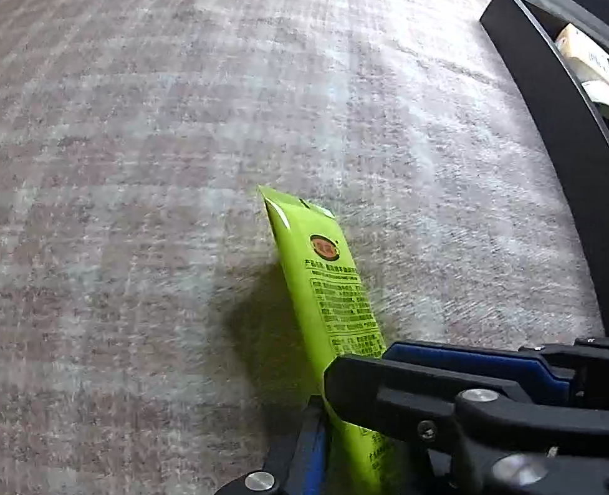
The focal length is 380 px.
> Q: distance between the surface at (467,176) and the black container at pixel (577,132)? (in millimeters) A rough figure will do. Leave out the unit.
96
> What's the camera's distance to the surface at (439,201)? (in millimeters) A rough figure will do. Leave out the unit.
178
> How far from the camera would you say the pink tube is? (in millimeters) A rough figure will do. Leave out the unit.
not in this picture
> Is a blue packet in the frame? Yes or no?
no
